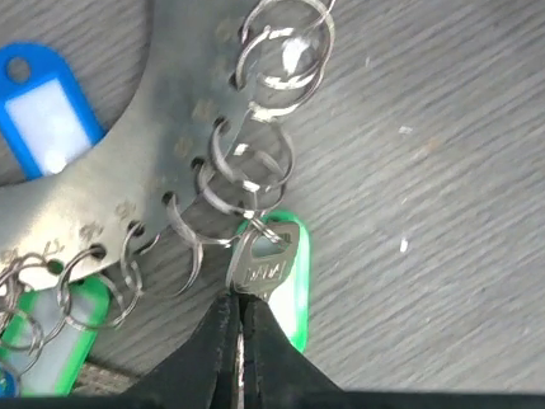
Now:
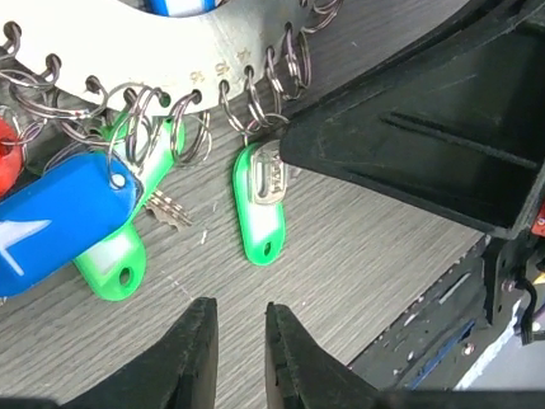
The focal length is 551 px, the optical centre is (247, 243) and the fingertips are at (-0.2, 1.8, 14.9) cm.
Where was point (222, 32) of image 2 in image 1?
[112, 168]
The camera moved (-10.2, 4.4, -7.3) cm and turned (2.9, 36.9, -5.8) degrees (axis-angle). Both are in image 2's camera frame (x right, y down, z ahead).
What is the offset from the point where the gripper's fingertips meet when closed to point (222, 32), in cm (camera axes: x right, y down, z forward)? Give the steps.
Match in image 1: (112, 168)
Lens distortion: small
Without the rotation = (112, 168) rotated by (-2.9, -36.9, 5.8) degrees = (-406, 121)
Shift in x = -406 − 222 = -628 px
Pixels from centre = -406 − 247 = -653 px
Depth = (focal length × move right − pixels from centre × move ahead) ÷ shift = (551 × (-10.2) − (-653) × (-7.3)) ÷ (-628) = (-5620.2 − 4766.9) ÷ (-628) = -10387.1 ÷ (-628) = 16.5 cm
Right of the camera = (x − centre x) × depth ÷ focal length = (222 − 247) × 16.5 ÷ 551 = -0.7 cm
Down from the camera = (y − centre y) × depth ÷ focal length = (32 − 243) × 16.5 ÷ 551 = -6.3 cm
From the fingertips = (right, down, depth) − fingertips = (-0.7, -6.3, 16.5) − (-0.2, 1.8, 14.9) = (-0.5, -8.1, 1.6) cm
Would the fingertips close on that exact spot? no
